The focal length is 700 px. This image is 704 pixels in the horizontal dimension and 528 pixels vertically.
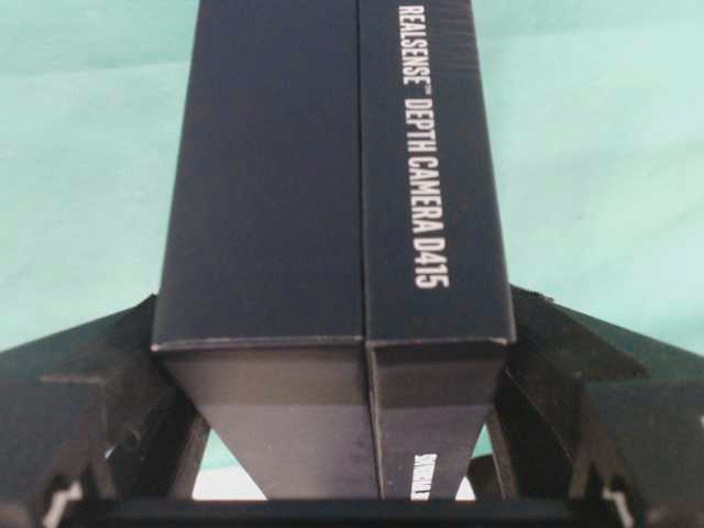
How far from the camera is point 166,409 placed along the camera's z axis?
5.37 inches

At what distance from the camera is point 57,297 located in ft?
1.037

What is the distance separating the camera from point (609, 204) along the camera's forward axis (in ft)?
1.122

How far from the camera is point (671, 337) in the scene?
39.9 cm

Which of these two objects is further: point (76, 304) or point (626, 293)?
point (626, 293)

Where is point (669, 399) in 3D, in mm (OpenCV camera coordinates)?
(40, 19, 90)

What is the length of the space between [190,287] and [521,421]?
0.069m

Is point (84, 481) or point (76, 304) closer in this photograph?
point (84, 481)

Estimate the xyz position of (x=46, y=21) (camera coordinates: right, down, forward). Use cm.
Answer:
(-11.1, -8.3, 25.5)

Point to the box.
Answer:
(331, 177)

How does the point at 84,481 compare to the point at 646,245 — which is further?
the point at 646,245

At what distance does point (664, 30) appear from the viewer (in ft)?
0.981

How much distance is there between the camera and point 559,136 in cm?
31.8

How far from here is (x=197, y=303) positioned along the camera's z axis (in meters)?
0.097

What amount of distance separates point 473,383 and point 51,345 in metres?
0.065

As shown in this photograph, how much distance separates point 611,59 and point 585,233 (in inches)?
3.41

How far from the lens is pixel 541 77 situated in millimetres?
300

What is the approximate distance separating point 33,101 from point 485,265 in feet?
0.750
